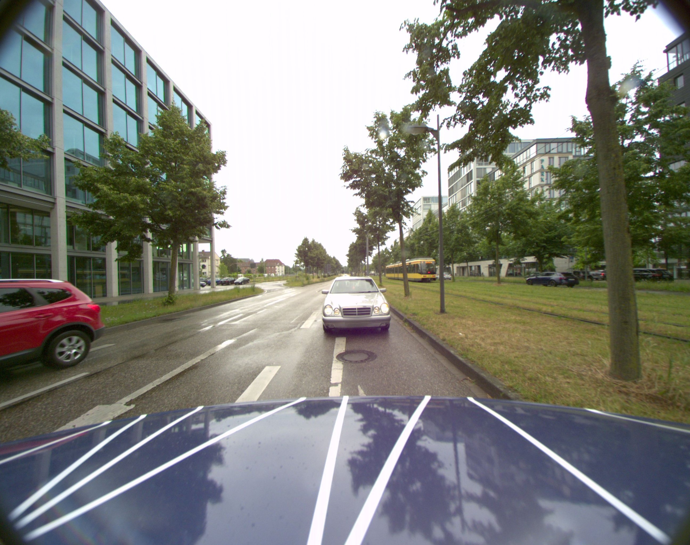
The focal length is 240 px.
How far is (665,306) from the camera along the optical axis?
9529 mm

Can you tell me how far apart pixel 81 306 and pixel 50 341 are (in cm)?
85

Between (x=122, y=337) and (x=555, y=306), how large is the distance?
15.5m

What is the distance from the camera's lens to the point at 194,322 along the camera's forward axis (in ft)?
31.0

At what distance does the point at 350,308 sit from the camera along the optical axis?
6.04 metres

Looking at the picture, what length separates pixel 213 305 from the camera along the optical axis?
13.6 meters

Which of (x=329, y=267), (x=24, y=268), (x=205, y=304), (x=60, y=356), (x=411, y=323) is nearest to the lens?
(x=60, y=356)

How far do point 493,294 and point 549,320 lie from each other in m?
8.22

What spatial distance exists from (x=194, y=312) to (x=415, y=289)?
1622cm

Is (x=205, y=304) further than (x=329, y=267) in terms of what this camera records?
No

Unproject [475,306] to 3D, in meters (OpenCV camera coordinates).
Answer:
(5.65, 1.37, 10.59)

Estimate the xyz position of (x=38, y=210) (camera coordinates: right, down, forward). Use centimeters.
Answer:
(-2170, -456, 1707)

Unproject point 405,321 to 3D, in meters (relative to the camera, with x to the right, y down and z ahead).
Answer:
(1.84, 1.45, 7.62)

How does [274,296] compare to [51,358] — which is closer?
[51,358]

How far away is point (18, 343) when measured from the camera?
374 cm

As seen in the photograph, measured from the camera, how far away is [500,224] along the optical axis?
2147 cm

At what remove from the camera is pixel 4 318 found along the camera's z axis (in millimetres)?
4175

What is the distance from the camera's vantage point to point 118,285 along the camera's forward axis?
69.5ft

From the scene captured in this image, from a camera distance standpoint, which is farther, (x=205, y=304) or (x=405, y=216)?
(x=205, y=304)

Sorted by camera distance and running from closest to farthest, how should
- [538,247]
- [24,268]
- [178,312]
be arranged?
[178,312] → [24,268] → [538,247]

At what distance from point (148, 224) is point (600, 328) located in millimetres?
18715

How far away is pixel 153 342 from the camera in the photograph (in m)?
6.51

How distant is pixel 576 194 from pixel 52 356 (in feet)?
73.2
